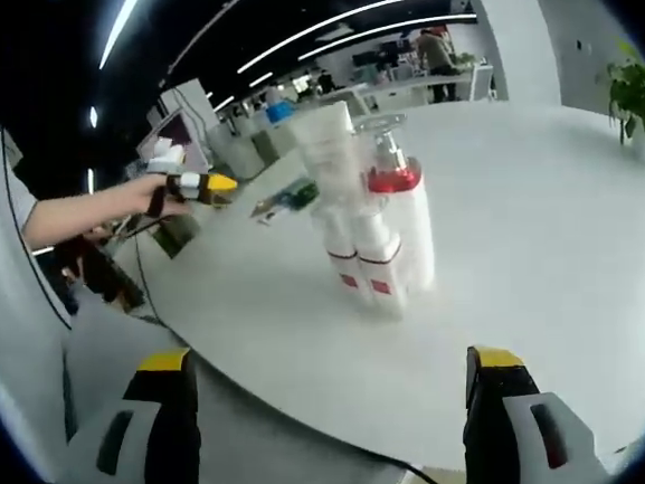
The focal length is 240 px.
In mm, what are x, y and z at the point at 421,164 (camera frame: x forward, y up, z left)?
(434, 158, -200)

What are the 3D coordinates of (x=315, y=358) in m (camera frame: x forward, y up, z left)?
(0.213, -0.114, 0.007)

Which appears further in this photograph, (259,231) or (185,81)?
(185,81)

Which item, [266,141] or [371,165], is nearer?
[371,165]

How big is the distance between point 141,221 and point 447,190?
2.946 feet

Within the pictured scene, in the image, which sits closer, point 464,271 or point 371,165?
point 371,165

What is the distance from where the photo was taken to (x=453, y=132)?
52.5 cm

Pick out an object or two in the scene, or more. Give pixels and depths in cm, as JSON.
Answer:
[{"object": "skincare bottles", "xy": [369, 231], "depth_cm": 15.7}]

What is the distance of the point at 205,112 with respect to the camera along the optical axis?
12.618 ft

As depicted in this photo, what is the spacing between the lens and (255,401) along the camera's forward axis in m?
0.205

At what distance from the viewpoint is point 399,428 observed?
13.2 cm

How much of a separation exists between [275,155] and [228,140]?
0.909 m

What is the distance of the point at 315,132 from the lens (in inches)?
6.71

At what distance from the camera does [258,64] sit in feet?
13.110

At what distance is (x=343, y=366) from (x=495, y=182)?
0.354 m

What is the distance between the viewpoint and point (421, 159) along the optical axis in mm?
454

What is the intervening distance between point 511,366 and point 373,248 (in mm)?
116

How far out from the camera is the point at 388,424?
13.8cm
